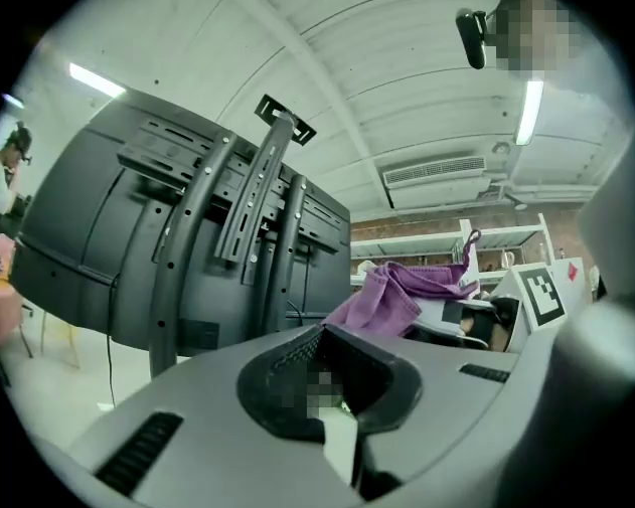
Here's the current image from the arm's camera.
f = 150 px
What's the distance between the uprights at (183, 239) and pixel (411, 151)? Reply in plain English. 2038 mm or so.
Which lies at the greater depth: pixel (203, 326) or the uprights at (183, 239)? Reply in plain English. That's pixel (203, 326).
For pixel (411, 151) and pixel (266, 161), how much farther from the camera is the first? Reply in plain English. 973 mm, approximately.
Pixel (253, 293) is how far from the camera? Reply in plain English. Maybe 352 mm.
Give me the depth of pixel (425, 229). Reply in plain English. Roughly 1970 mm from the viewpoint.
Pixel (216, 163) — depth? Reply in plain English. Depth: 247 mm.
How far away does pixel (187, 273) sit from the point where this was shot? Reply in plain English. Somewhere near 259 mm.
